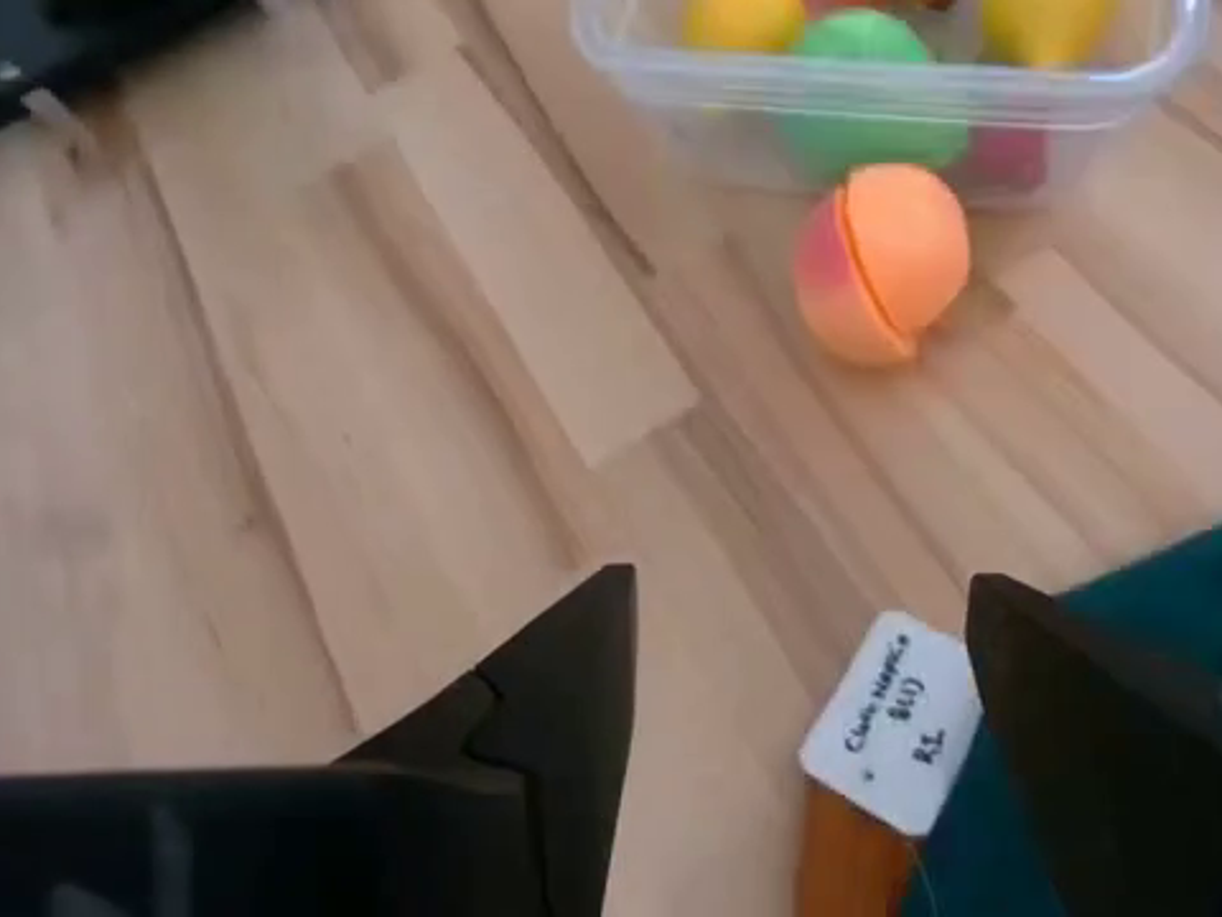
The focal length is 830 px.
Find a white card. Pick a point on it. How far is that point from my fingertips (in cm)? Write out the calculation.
Where the fingertips would meet: pixel (796, 604), depth ≈ 10.9 cm
White card: pixel (889, 739), depth ≈ 20.7 cm
Forward = object depth - fingertip depth = 20.7 - 10.9 = 9.8 cm
Right of the fingertips ≈ 3.3 cm
Down from the fingertips ≈ 5.1 cm
Total distance = sqrt(forward^2 + right^2 + down^2) = sqrt(9.8^2 + 3.3^2 + 5.1^2) = 11.5 cm
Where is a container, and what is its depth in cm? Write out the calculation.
Pixel: (719, 100)
Edge pixels: (635, 103), (1149, 103)
Size in the image = 1149 - 635 = 514 px
True size ≈ 14.1 cm
Distance = focal length * true size / size in the image = 830 * 14.1 / 514 = 22.8 cm
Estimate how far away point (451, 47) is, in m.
0.349
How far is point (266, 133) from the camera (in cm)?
34.5
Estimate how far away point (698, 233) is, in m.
0.288
